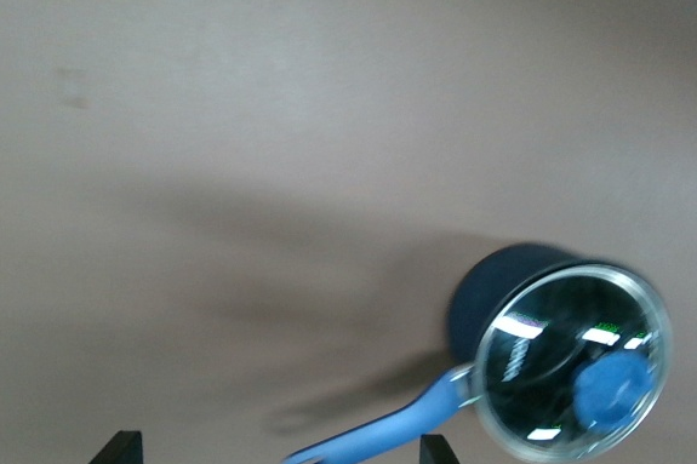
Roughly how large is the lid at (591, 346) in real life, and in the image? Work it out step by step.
Real size ≈ 17.7 cm
Endpoints: (493, 434), (654, 291)
Size in pixels = √((654 - 493)² + (434 - 291)²) = 215 px
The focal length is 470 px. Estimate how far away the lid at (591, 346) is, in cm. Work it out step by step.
Distance = focal length × real size / size in pixels = 470 × 17.7 / 215 = 38.7 cm
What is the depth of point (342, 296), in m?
0.445
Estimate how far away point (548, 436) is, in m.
0.398
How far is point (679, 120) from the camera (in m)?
0.429
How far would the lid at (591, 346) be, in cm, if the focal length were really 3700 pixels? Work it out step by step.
Distance = focal length × real size / size in pixels = 3700 × 17.7 / 215 = 304.6 cm
